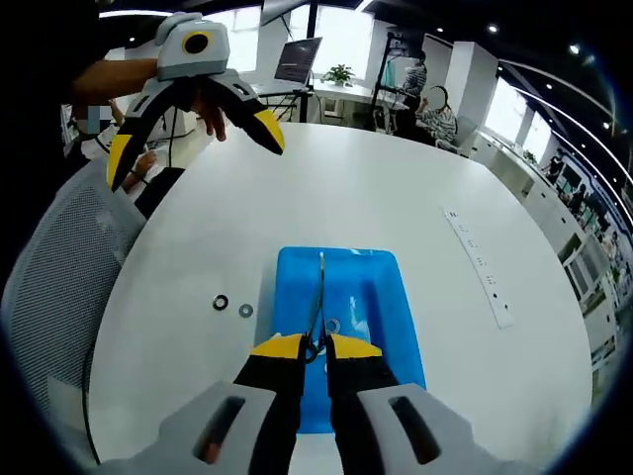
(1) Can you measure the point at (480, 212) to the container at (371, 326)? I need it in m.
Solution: 0.452
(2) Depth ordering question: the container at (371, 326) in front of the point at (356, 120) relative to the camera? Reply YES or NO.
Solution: YES
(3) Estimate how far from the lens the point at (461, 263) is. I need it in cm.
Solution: 29.0
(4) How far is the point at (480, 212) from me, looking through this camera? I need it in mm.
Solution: 419
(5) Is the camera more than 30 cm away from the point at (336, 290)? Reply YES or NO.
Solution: NO
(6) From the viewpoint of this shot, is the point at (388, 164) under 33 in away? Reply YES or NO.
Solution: YES
